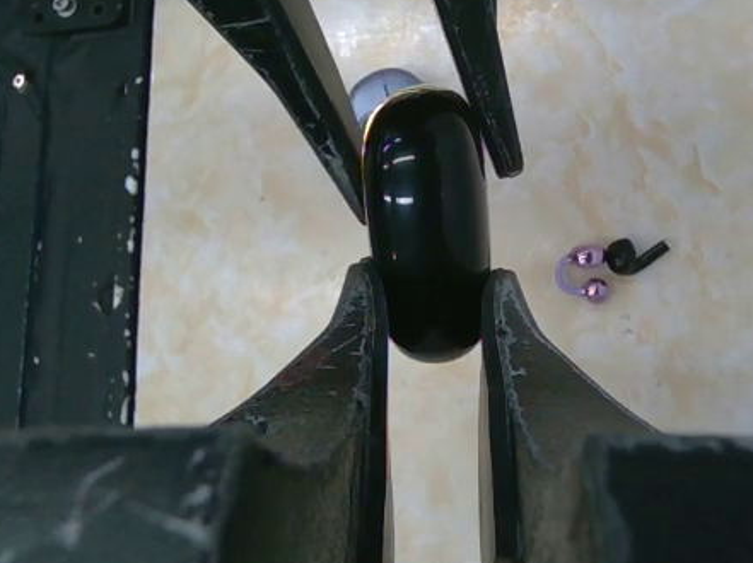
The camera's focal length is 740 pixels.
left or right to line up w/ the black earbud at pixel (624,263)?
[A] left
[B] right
[B] right
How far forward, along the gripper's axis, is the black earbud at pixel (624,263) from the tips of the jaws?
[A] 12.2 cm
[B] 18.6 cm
[A] 12.2 cm
